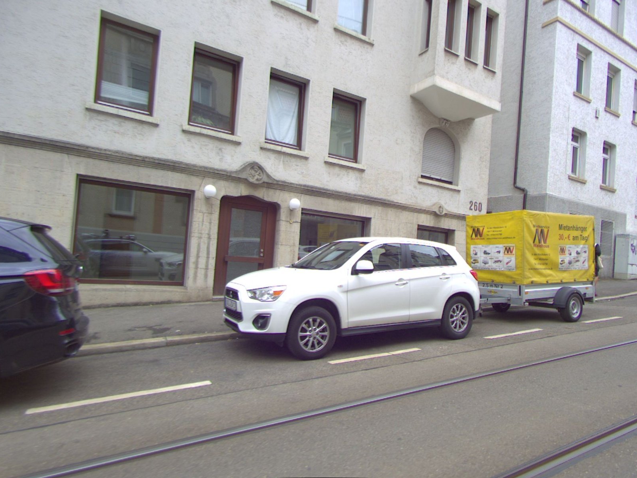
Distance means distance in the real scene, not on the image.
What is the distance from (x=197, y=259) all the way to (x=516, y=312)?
7.09 meters

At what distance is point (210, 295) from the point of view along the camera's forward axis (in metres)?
8.30

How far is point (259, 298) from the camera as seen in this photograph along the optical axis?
4933mm

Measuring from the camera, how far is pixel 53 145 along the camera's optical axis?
690 centimetres

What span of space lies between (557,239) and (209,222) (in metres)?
7.30

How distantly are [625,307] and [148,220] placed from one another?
1302cm

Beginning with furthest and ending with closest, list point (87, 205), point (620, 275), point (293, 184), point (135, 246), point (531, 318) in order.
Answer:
1. point (620, 275)
2. point (135, 246)
3. point (87, 205)
4. point (293, 184)
5. point (531, 318)

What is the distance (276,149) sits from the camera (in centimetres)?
902

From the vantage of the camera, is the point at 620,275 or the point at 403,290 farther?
the point at 620,275

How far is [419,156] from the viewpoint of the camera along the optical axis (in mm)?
11360

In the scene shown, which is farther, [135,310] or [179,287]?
[179,287]

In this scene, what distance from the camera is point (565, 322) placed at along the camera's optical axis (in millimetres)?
7446

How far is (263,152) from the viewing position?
8.84 metres

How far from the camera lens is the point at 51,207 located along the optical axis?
273 inches

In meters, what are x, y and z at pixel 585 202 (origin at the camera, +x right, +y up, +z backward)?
(10.78, 1.42, -15.66)

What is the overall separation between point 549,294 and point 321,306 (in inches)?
213

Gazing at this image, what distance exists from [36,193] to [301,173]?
5.15 meters

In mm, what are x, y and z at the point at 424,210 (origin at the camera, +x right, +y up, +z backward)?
(3095, 802, -11342)

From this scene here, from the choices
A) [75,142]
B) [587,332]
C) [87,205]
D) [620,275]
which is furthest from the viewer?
[620,275]

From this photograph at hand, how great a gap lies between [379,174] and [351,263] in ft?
18.3

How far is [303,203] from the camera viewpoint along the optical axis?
9394mm

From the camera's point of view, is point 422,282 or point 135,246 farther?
point 135,246

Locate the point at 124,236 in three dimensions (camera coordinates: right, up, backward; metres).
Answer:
(-5.95, 0.06, -12.08)
